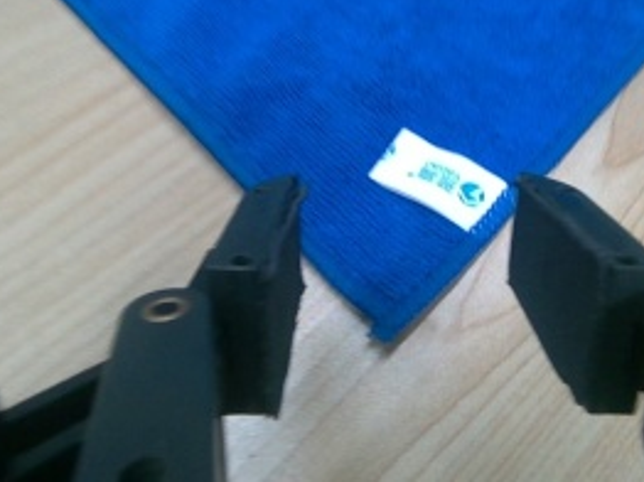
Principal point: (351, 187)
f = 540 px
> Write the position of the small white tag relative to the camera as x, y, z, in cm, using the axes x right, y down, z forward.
2.1, -0.5, 15.9
